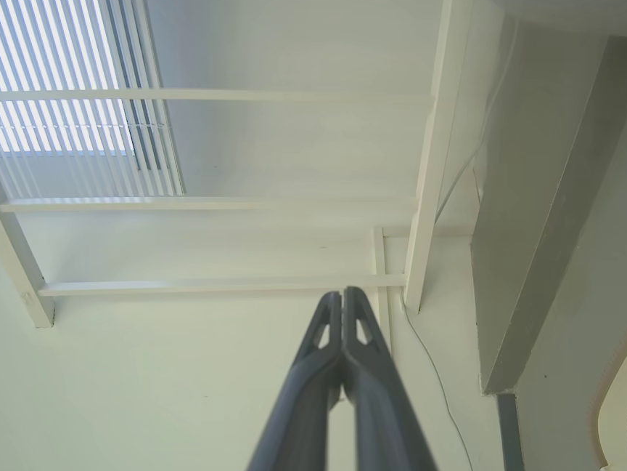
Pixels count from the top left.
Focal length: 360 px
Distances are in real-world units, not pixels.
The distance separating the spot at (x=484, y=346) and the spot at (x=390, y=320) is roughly 25.1 cm.
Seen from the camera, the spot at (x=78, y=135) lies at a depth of 79.2 cm.
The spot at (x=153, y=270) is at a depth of 92.4 cm.
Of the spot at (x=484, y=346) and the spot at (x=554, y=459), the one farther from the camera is the spot at (x=484, y=346).
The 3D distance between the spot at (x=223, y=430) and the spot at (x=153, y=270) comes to 43.1 cm.
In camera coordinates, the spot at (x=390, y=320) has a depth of 89.2 cm.
